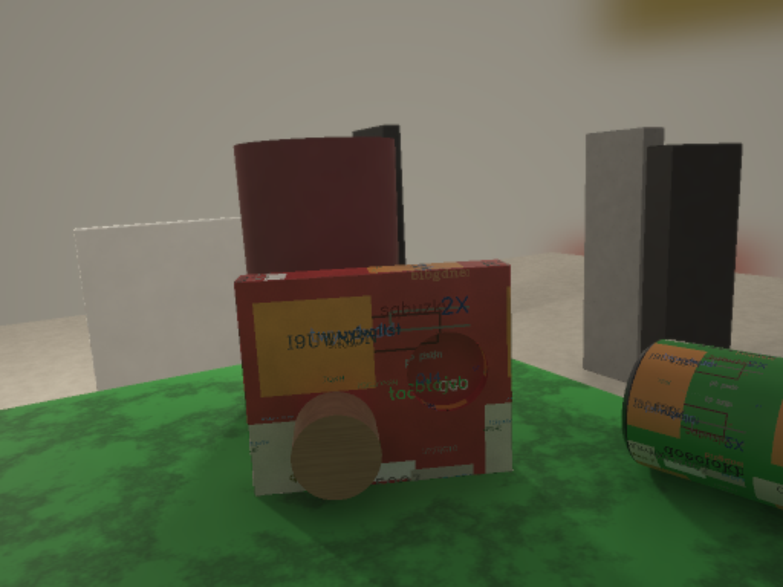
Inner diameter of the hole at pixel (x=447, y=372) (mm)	46
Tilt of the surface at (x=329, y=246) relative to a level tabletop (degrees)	89
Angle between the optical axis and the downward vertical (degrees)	79
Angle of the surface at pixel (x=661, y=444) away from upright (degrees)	13
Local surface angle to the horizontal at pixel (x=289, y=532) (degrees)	0
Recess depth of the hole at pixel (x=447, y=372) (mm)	9
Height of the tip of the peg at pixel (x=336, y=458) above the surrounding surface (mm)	34
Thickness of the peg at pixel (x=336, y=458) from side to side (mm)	46
